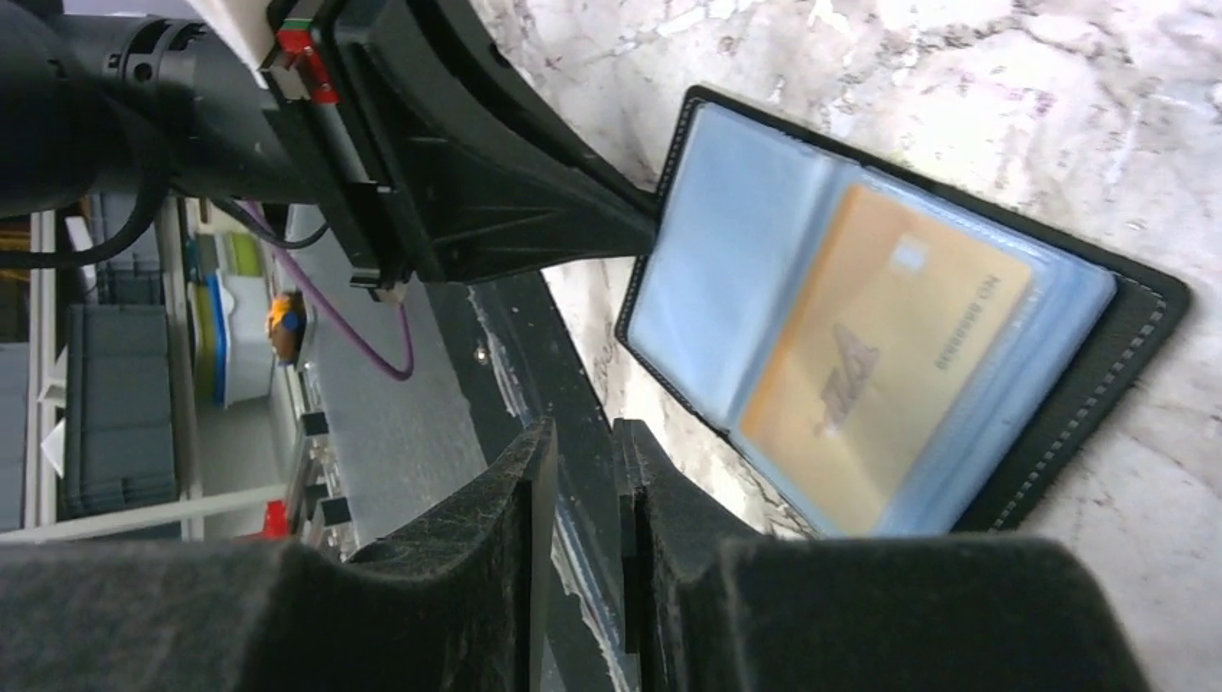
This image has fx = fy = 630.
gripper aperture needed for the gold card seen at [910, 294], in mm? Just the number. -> 52
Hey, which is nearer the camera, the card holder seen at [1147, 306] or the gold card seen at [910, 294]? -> card holder
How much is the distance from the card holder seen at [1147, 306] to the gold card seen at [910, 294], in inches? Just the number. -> 1.9
